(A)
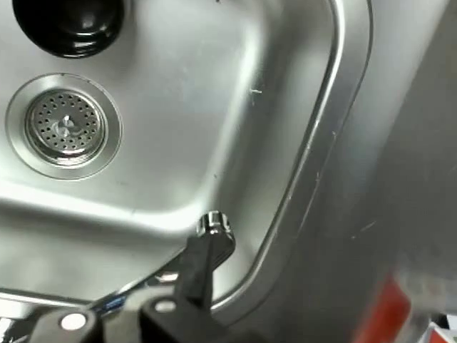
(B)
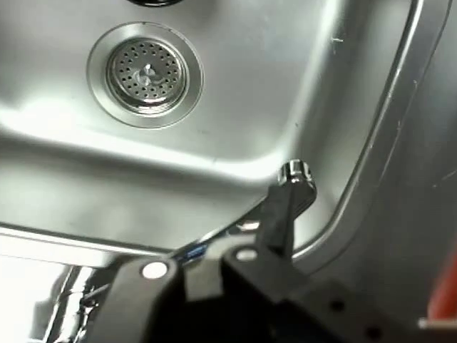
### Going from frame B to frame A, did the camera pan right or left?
Right.

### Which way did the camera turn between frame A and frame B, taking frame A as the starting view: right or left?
Left.

